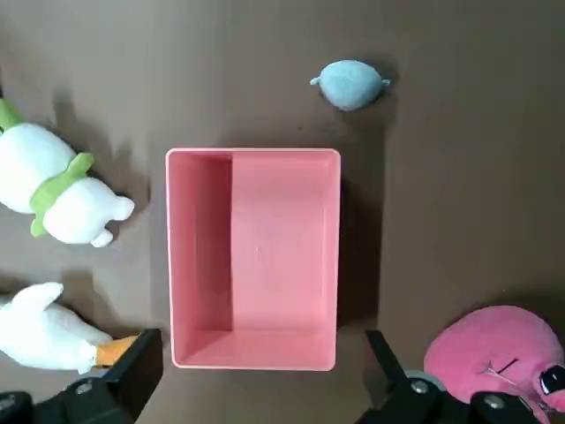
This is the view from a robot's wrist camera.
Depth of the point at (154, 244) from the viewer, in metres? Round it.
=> 0.59 meters
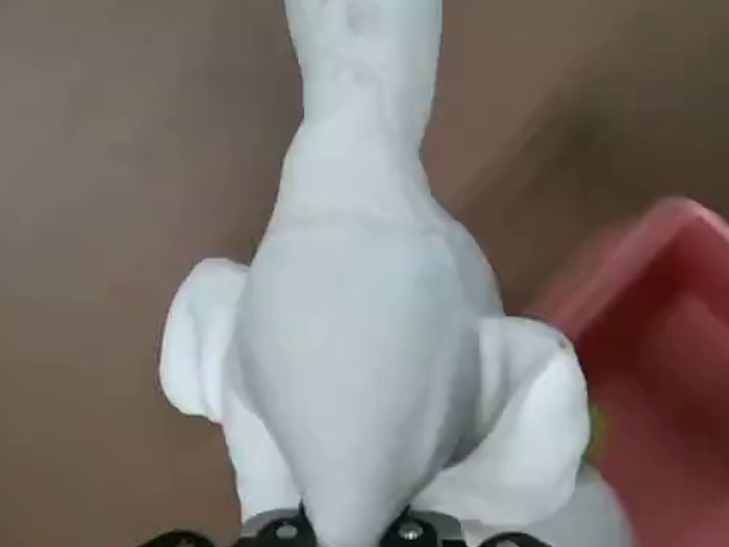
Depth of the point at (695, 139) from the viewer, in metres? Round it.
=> 0.36 meters
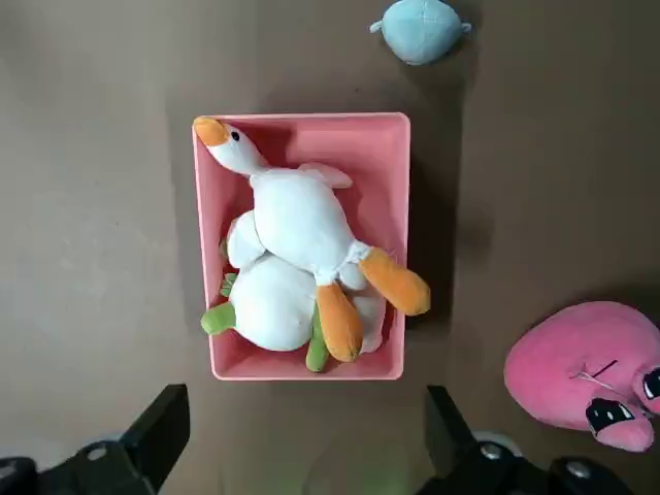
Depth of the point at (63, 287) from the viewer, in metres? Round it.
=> 0.59 meters
